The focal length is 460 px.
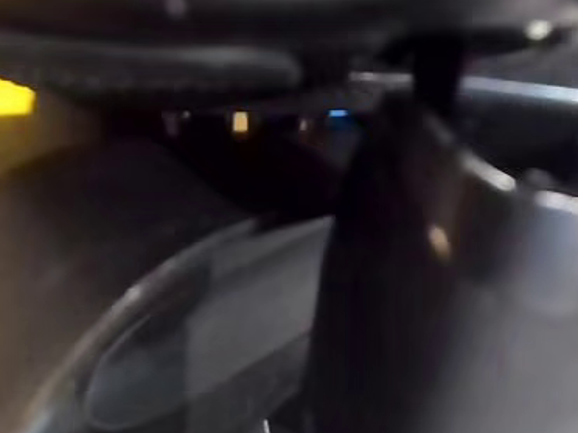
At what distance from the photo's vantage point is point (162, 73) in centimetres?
5.8

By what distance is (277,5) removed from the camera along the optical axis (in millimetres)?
44

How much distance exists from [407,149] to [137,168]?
0.04 metres

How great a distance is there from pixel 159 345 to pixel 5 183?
1.42 inches

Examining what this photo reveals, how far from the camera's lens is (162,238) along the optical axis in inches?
2.63

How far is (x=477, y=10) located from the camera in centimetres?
5.0

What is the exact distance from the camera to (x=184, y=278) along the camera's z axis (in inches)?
2.79

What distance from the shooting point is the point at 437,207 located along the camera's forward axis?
49mm

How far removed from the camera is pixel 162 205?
6.9 cm

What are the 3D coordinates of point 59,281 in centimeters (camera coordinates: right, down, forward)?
(-3.2, 0.9, 6.1)

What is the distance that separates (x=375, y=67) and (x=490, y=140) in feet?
0.05

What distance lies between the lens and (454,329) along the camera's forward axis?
2.08 inches

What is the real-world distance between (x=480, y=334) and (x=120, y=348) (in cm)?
4.9

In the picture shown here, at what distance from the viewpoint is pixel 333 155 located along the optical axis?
0.09 meters

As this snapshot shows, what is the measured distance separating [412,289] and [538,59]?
3.0 cm

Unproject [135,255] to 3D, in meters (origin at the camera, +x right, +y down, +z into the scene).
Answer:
(-0.022, 0.006, 0.065)

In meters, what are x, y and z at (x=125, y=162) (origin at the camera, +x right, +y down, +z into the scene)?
(-0.026, -0.009, 0.071)
